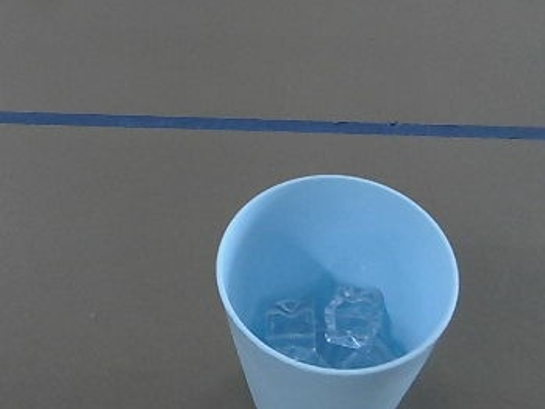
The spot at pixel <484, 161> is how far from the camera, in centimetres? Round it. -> 38 centimetres
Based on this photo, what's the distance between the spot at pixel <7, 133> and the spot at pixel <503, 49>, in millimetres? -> 297 millimetres
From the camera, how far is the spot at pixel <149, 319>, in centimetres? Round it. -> 32 centimetres
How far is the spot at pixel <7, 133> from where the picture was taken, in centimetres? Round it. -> 40 centimetres
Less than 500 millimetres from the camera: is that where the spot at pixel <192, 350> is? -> Yes
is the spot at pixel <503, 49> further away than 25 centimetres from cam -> Yes
